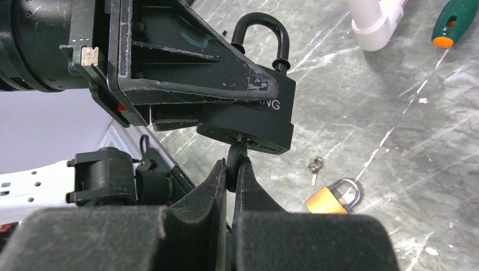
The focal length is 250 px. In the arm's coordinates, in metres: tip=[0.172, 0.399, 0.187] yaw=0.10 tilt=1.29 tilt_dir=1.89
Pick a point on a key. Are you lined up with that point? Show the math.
Key: pixel (237, 152)
Where the gripper would land if it went straight down: (326, 190)
Offset right in the picture: about 0.010 m (as if seen from straight overhead; perspective puts the point's pixel left of the landing spot)
Offset up in the picture: about 0.004 m
Picture right, in the arm's axes = (cos(yaw), sin(yaw)) = (cos(0.10), sin(0.10)) = (0.995, 0.100)
Picture up, in the arm's axes = (-sin(yaw), cos(yaw)) = (-0.100, 0.995)
Move = offset right * picture right + offset up * picture up = 0.010 * (0.995, 0.100) + 0.004 * (-0.100, 0.995) = (0.010, 0.005) m
Goal = tip + move = (0.172, 0.399) + (0.010, 0.005) = (0.182, 0.404) m
Distance to move = sqrt(0.010^2 + 0.005^2) = 0.011 m
Lined up (within 0.02 m)? 0.011 < 0.02, so yes
